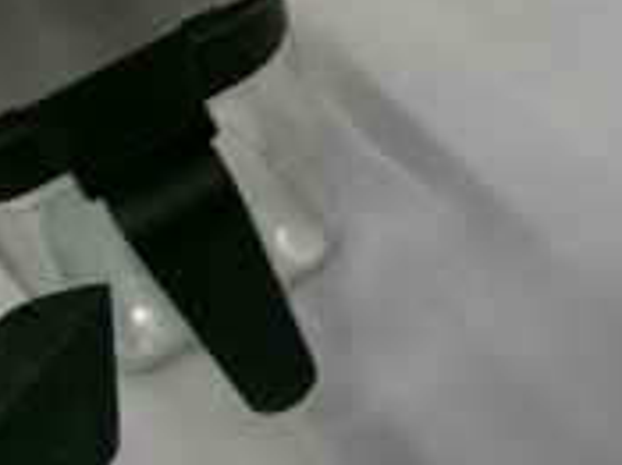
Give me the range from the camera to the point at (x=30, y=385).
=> 0.075 m
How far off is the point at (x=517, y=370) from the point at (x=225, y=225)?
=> 0.083 m
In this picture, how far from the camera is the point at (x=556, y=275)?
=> 0.178 m
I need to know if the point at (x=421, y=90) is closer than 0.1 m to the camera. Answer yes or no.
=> no
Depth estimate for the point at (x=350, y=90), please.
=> 0.230 m
